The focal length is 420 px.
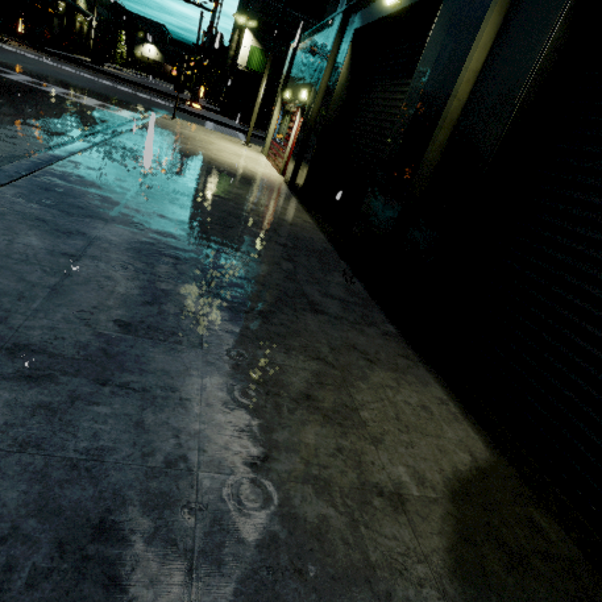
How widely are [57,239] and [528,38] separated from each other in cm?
542

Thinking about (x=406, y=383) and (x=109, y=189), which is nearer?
(x=406, y=383)

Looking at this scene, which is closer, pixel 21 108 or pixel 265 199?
pixel 265 199

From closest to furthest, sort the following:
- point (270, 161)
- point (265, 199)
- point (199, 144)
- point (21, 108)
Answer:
point (265, 199) < point (21, 108) < point (199, 144) < point (270, 161)

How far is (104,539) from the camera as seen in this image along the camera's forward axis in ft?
5.79

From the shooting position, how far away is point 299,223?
9017 mm

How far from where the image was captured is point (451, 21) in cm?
594

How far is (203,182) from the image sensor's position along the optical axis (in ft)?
31.1

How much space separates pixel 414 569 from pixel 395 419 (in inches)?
51.9

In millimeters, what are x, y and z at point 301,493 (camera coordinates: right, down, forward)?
(-2, 1096, 2364)

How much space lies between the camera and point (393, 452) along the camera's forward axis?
9.82 ft

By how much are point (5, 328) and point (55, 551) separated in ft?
5.58

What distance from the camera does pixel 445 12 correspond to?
6.61 m

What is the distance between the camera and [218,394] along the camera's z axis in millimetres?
2909

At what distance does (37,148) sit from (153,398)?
26.3 ft

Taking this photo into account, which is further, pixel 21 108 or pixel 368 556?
pixel 21 108

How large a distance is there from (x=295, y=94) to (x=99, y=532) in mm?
17769

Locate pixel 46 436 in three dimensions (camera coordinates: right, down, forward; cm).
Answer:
(-131, 70, 213)

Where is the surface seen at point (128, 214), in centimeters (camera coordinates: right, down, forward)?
(-237, -118, 576)

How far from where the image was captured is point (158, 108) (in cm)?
2813

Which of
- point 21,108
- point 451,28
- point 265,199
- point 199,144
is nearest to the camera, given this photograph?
point 451,28

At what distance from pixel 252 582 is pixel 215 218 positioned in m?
6.03

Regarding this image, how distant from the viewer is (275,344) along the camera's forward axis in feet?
12.6
